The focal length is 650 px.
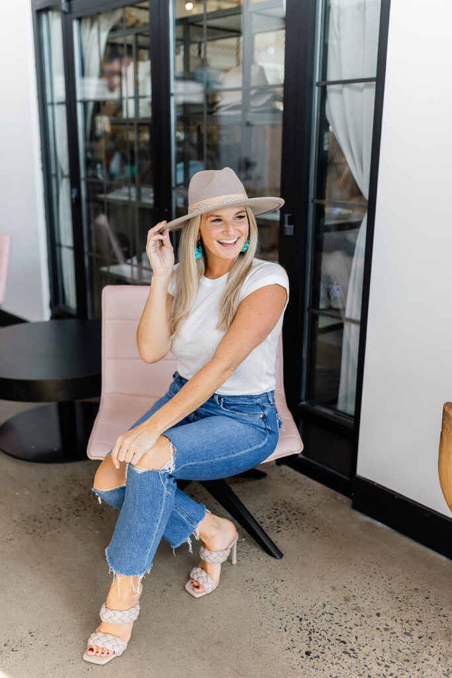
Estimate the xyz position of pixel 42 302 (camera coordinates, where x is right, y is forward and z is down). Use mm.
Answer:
(-1324, 4691, -264)

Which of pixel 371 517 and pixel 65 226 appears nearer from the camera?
pixel 371 517

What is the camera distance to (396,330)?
224 centimetres

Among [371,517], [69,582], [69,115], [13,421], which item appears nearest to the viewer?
[69,582]

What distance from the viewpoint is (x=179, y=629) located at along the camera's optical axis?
1886 millimetres

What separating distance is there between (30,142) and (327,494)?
3233mm

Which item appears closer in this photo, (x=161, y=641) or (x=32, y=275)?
(x=161, y=641)

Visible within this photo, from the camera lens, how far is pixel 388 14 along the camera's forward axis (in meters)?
2.08

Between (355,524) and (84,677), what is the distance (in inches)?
44.3

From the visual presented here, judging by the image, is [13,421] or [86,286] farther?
[86,286]

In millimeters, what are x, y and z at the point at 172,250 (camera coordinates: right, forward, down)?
(-167, 2033, -276)

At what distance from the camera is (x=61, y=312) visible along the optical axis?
459 cm

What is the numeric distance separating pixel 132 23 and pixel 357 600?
9.93 ft

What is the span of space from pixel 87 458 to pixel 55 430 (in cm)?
32

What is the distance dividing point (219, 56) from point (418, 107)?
126 cm

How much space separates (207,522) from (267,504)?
1.94 ft

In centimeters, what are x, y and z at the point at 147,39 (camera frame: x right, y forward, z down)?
(-41, 339, -156)

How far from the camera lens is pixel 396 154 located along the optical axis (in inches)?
84.1

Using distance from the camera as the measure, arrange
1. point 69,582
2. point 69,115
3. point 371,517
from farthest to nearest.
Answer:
point 69,115 → point 371,517 → point 69,582

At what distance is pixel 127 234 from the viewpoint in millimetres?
3895

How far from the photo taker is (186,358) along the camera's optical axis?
206 centimetres

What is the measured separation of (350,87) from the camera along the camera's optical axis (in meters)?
2.37

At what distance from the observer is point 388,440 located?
92.4 inches
